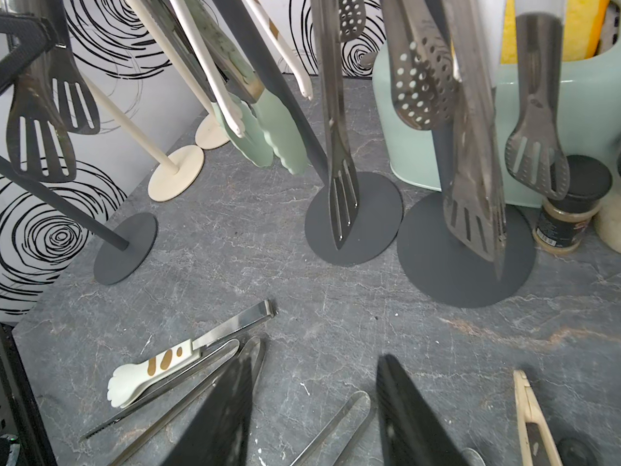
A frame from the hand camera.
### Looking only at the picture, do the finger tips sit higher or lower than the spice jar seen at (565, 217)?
Lower

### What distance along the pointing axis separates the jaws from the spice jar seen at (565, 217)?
175 mm

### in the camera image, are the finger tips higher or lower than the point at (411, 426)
Higher

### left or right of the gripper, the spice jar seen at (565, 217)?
Right

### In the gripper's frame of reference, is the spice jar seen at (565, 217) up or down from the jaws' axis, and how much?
57 mm down

